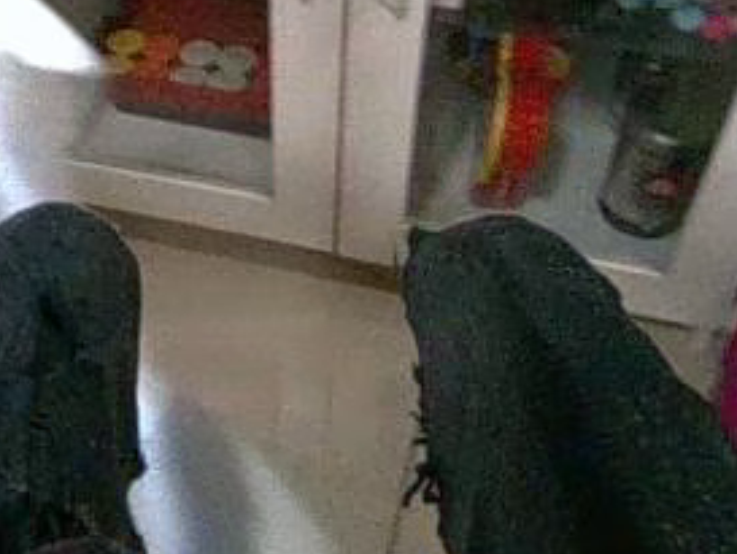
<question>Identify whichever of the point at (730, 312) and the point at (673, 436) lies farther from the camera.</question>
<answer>point at (730, 312)</answer>
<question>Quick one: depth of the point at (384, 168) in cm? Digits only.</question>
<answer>96.8</answer>
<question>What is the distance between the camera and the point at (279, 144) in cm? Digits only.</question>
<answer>97.1</answer>
